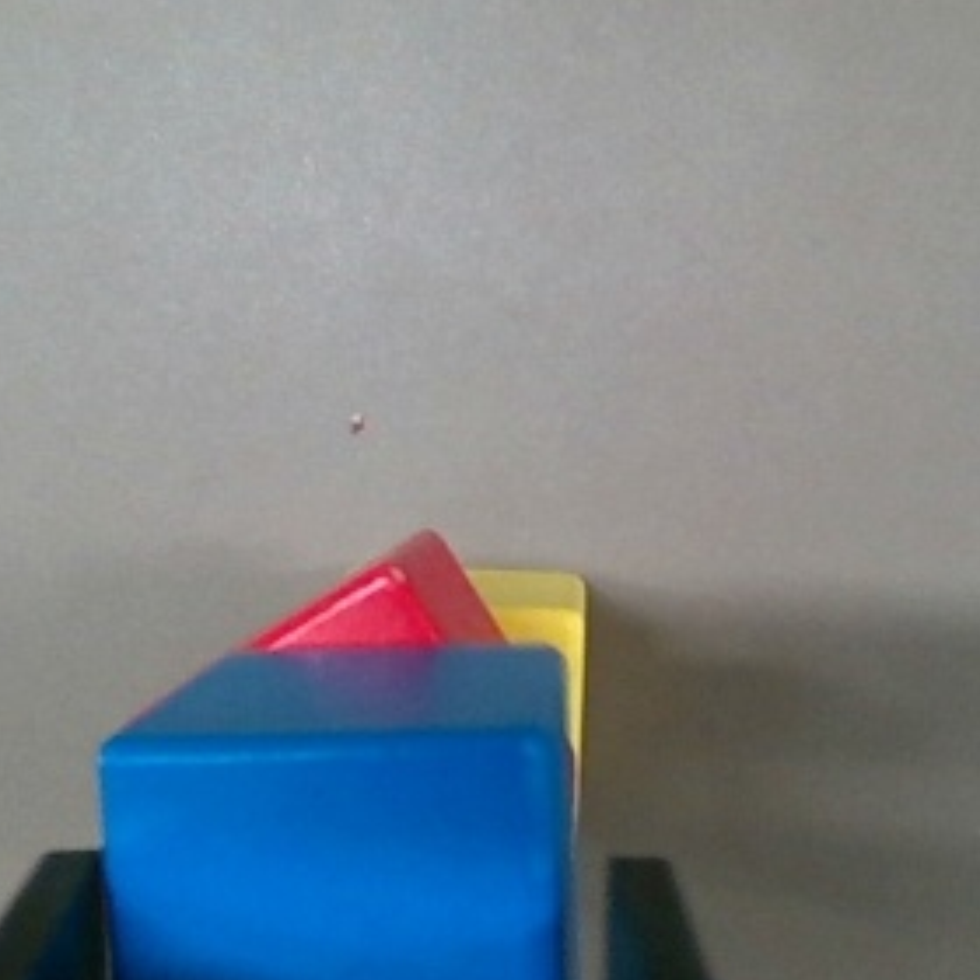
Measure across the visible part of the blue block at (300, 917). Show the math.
Real span ≈ 4.9 cm
Edge pixels: (110, 917), (572, 917)
Span in pixels = 572 − 110 = 462 px
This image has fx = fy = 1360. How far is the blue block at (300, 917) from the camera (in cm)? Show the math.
Distance = focal length × real span ÷ span in pixels = 1360 × 4.9 ÷ 462 = 14.4 cm
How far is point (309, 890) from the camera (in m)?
0.143
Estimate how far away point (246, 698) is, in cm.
16.4
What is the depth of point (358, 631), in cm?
19.8
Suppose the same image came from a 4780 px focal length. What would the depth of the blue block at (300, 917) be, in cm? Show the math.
Distance = focal length × real span ÷ span in pixels = 4780 × 4.9 ÷ 462 = 50.7 cm
